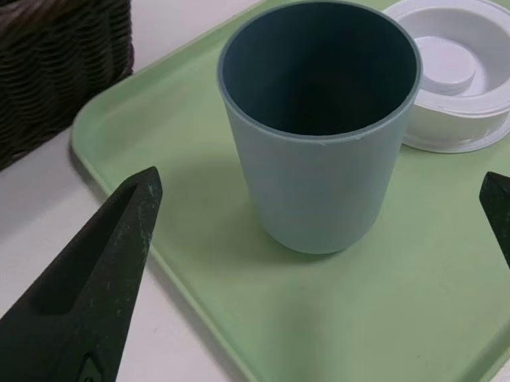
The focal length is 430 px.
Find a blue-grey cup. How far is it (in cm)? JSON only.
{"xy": [320, 59], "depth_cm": 18.8}
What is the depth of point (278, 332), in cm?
20.7
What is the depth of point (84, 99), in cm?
27.6
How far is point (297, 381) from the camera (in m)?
0.20
